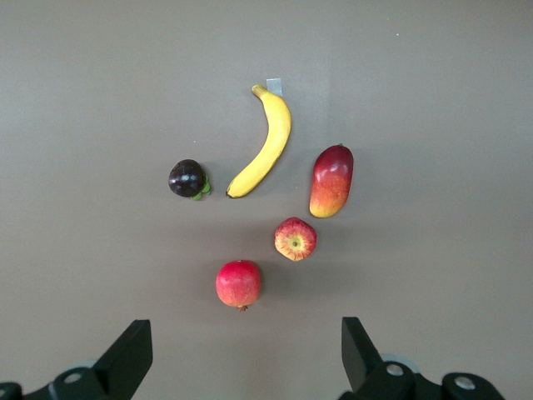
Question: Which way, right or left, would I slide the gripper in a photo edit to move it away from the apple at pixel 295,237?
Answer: Left

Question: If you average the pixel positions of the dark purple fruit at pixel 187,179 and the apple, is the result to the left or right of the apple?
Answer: Left

